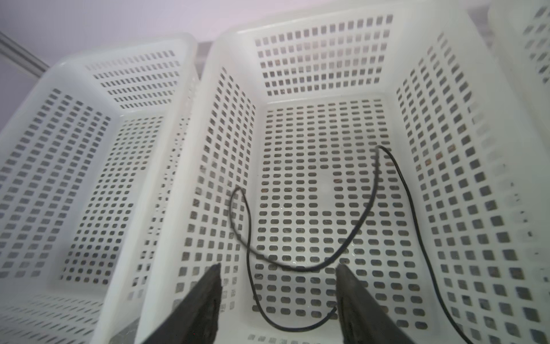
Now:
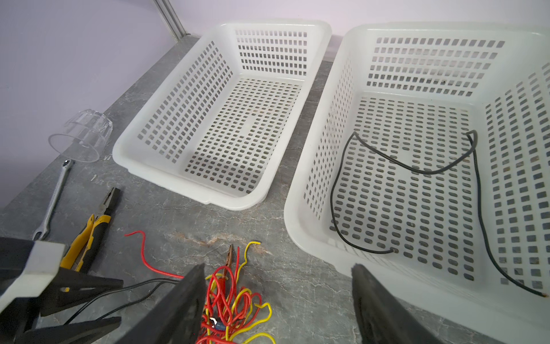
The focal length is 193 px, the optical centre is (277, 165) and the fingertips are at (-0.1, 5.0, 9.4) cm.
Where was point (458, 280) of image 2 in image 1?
[410, 336]
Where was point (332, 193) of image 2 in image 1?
[248, 256]
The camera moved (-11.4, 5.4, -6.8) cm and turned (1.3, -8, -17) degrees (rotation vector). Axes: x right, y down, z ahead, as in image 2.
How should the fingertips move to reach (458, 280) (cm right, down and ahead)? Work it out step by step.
In image 1: (410, 336)
Lens distortion: small
Corrected for the turn = (410, 336) rotated by (-1.3, 8, 17) degrees = (391, 401)
Disparity in y = 401 − 280 = 121 px
Pixels from centre = 401 − 165 = 236 px
Depth = (focal length × move down − pixels from centre × move ahead) ÷ disparity = (193 × 5.4 − 236 × (-6.8)) ÷ 121 = (1042.2 − (-1604.8)) ÷ 121 = 2647 ÷ 121 = 21.9 cm
Right of the camera ≈ 20.5 cm
Down from the camera ≈ 12.4 cm
From the fingertips = (right, down, depth) − fingertips = (20.5, 12.4, 21.9) − (-0.1, 5.0, 9.4) = (20.6, 7.4, 12.5) cm
Between the fingers? no
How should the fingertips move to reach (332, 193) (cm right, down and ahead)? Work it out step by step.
In image 1: (248, 256)
Lens distortion: small
Corrected for the turn = (248, 256) rotated by (-1.3, 8, 17) degrees = (249, 251)
Disparity in x = 249 − 332 = -83 px
Pixels from centre = 249 − 277 = -28 px
Depth = (focal length × move right − pixels from centre × move ahead) ÷ disparity = (193 × (-11.4) − (-28) × (-6.8)) ÷ (-83) = (-2200.2 − 190.4) ÷ (-83) = -2390.6 ÷ (-83) = 28.8 cm
Right of the camera ≈ 8.2 cm
Down from the camera ≈ 3.9 cm
From the fingertips = (right, down, depth) − fingertips = (8.2, 3.9, 28.8) − (-0.1, 5.0, 9.4) = (8.3, -1.1, 19.4) cm
Between the fingers? no
